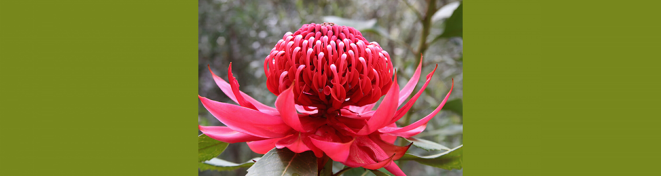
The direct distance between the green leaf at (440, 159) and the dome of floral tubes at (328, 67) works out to 10.8 cm.
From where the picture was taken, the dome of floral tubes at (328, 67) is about 25.8 cm away.
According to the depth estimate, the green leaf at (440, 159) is 29.5 cm from the camera.
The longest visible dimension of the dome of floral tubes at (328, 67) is 8.1 cm.
